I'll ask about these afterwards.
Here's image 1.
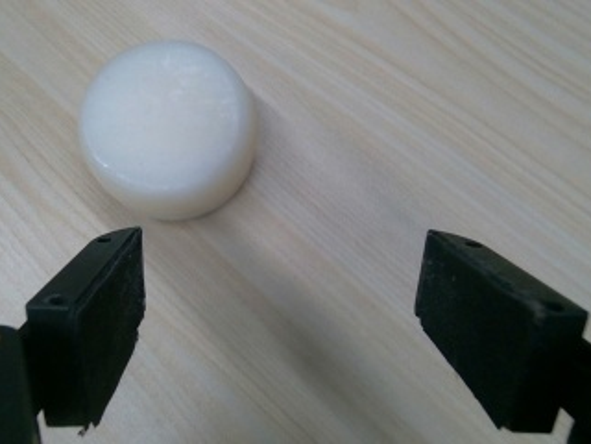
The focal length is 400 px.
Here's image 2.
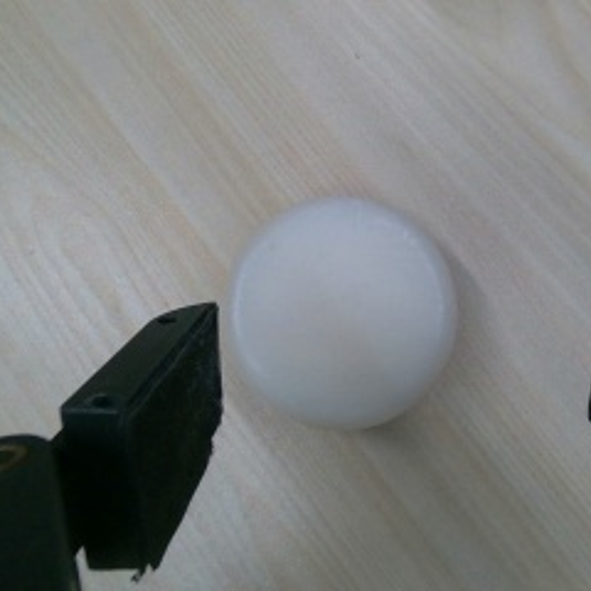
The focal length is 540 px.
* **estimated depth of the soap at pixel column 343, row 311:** 5.6 inches
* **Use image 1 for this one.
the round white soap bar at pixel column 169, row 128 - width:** 2.5 inches
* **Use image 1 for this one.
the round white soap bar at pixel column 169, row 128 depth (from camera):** 5.5 inches
